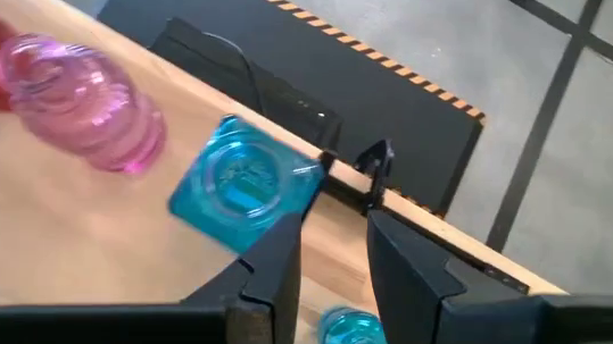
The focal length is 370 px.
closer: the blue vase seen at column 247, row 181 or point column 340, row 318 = The blue vase seen at column 247, row 181.
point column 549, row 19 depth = 1.6 m.
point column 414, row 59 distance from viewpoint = 1.5 m.
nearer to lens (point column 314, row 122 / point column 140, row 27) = Point column 314, row 122.
